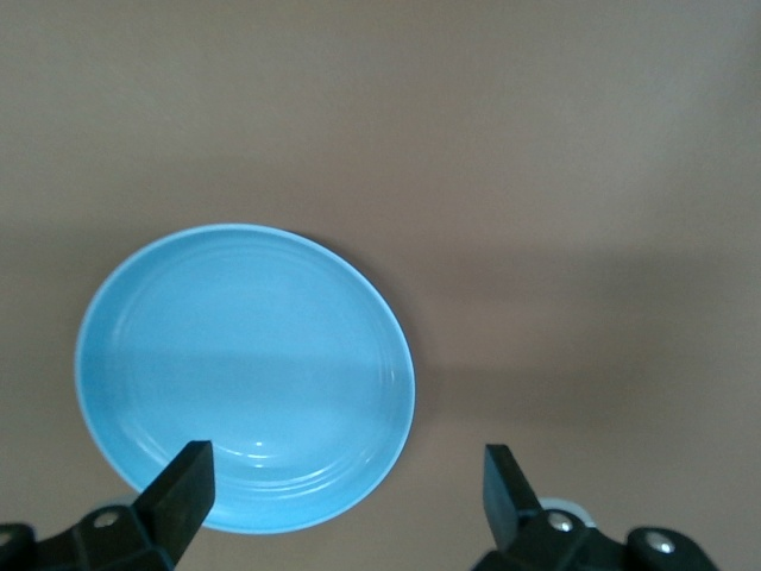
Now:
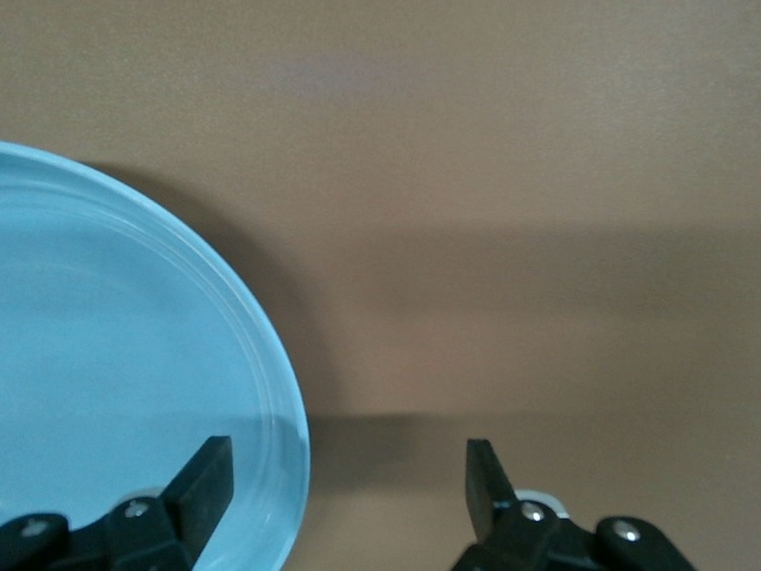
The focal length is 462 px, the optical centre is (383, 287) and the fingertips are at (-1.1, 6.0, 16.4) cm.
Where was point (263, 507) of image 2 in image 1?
[382, 424]
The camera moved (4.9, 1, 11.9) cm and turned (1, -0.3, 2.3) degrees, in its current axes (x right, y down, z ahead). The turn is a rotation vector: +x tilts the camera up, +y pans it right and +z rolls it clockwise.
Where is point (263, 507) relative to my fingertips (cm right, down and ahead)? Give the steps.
In image 1: (382, 424)
Lens distortion: small
Without the rotation = (382, 424) rotated by (-1, 0.3, -2.3) degrees = (390, 433)
Disparity in x = 390 − 263 = 127 px
Pixels from centre = 390 − 383 = 7 px
Depth = (focal length × move right − pixels from centre × move ahead) / disparity = (462 × 4.9 − 7 × 11.9) / 127 = (2263.8 − 83.3) / 127 = 2180.5 / 127 = 17.2 cm
Right of the camera = (x − centre x) × depth / focal length = (263 − 383) × 17.2 / 462 = -4.5 cm
Down from the camera = (y − centre y) × depth / focal length = (507 − 287) × 17.2 / 462 = 8.2 cm
From the fingertips = (right, down, depth) − fingertips = (-4.5, 8.2, 17.2) − (-1.1, 6.0, 16.4) = (-3.4, 2.2, 0.8) cm
Is that point where the fingertips would close? no
